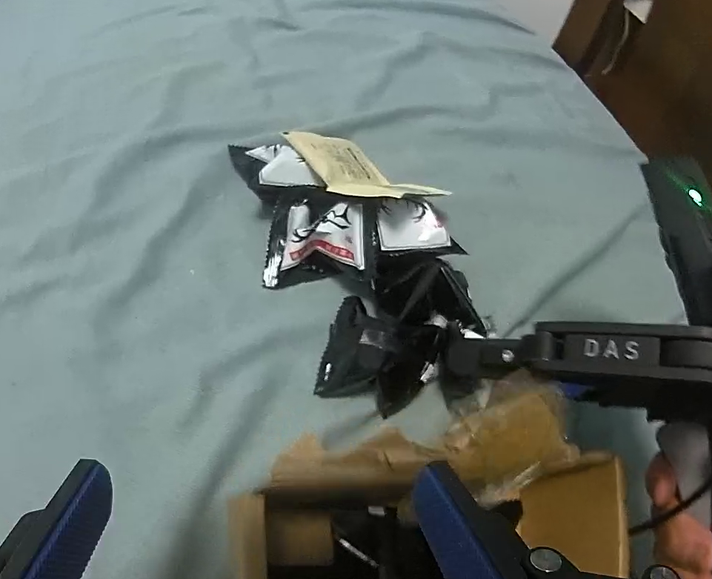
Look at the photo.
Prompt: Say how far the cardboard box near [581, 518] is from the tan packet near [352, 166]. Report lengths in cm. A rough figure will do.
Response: Approximately 25 cm.

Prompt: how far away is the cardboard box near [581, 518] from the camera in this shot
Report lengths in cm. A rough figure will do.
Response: It's about 19 cm away.

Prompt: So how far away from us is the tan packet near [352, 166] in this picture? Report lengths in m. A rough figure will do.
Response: It's 0.29 m away.

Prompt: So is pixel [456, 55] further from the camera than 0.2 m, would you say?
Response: yep

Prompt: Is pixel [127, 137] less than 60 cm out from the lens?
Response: yep

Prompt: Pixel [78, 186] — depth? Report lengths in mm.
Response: Depth: 245 mm.

